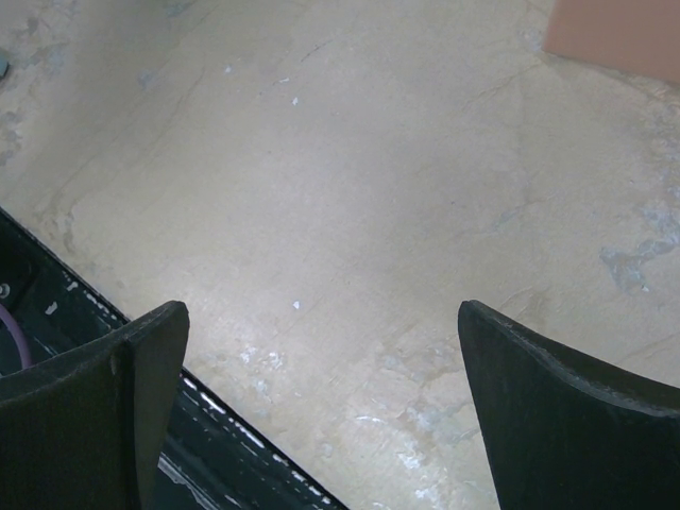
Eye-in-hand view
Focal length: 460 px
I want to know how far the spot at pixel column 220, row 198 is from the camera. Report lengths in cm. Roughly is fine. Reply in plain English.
The camera is separated from the spot at pixel column 220, row 198 by 38 centimeters.

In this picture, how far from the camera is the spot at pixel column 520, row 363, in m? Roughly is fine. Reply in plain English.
Relative to the camera, the spot at pixel column 520, row 363 sits at a depth of 0.10 meters.

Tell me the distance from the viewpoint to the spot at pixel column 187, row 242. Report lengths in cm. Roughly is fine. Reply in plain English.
The spot at pixel column 187, row 242 appears at a camera distance of 39 centimeters.

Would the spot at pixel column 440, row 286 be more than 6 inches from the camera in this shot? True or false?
True.

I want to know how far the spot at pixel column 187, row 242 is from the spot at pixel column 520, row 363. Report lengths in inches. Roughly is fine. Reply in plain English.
As the crow flies, the spot at pixel column 187, row 242 to the spot at pixel column 520, row 363 is 13 inches.

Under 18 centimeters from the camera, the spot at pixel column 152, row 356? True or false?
True.

